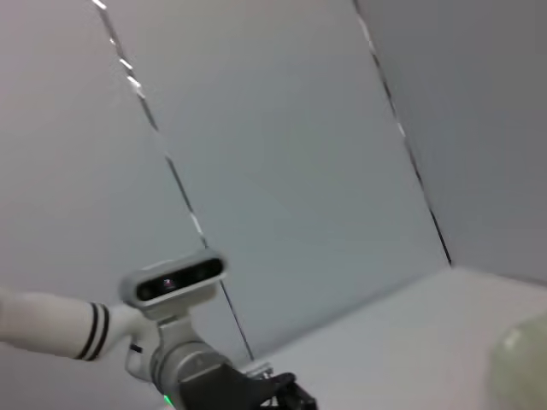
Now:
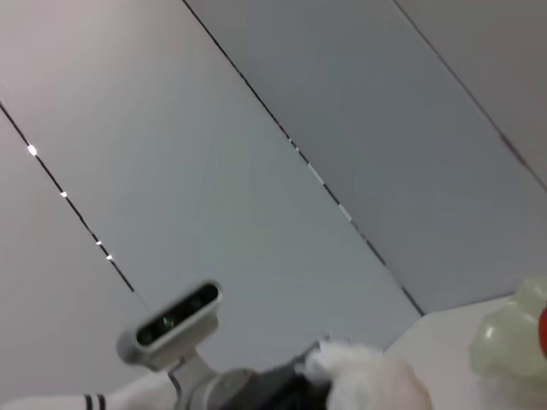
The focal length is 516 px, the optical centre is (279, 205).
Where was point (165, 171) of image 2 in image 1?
[230, 48]
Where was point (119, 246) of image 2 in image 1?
[167, 118]
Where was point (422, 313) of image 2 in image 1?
[449, 261]
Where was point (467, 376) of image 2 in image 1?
[472, 360]
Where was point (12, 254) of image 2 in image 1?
[60, 99]
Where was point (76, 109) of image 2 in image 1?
out of view
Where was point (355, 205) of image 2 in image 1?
[419, 139]
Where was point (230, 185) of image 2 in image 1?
[294, 82]
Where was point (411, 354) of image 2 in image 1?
[423, 304]
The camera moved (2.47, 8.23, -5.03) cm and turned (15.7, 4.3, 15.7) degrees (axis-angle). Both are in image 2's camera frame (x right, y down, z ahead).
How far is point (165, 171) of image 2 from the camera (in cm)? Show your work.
Match in image 1: (230, 48)
Lens distortion: small
With the camera's turn undone = (230, 48) rotated by (-15.7, -4.3, -15.7) degrees = (173, 215)
Disparity in y = 215 − 171 = 44 px
Pixels from centre = 215 − 205 = 10 px
Depth = (focal length × move down − pixels from centre × move ahead) ÷ disparity = (516 × 8.23 − 10 × (-5.03)) ÷ 44 = (4246.68 − (-50.3)) ÷ 44 = 4296.98 ÷ 44 = 97.7 cm
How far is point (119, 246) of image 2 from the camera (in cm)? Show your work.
Match in image 1: (167, 118)
Lens distortion: small
With the camera's turn undone = (167, 118) rotated by (-15.7, -4.3, -15.7) degrees = (126, 298)
Disparity in y = 298 − 246 = 52 px
Pixels from centre = 298 − 205 = 93 px
Depth = (focal length × move down − pixels from centre × move ahead) ÷ disparity = (516 × 8.23 − 93 × (-5.03)) ÷ 52 = (4246.68 − (-467.79)) ÷ 52 = 4714.47 ÷ 52 = 90.7 cm
